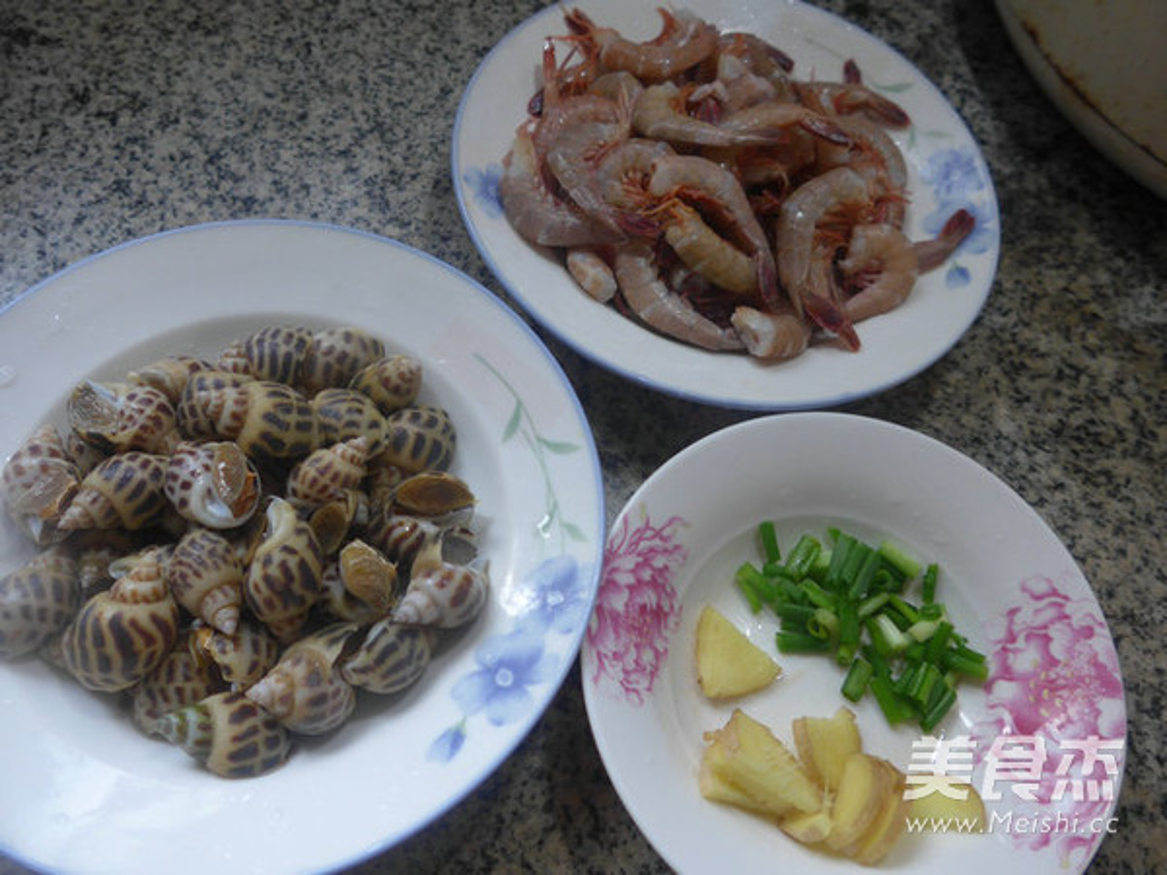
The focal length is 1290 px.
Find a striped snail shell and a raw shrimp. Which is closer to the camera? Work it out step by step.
Striped snail shell: pixel (123, 629), depth ≈ 39.1 cm
Raw shrimp: pixel (813, 249), depth ≈ 53.3 cm
Depths: 39.1 < 53.3
Closer to the camera: striped snail shell
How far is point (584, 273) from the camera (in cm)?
50.8
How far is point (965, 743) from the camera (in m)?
0.455
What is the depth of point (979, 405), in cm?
54.1
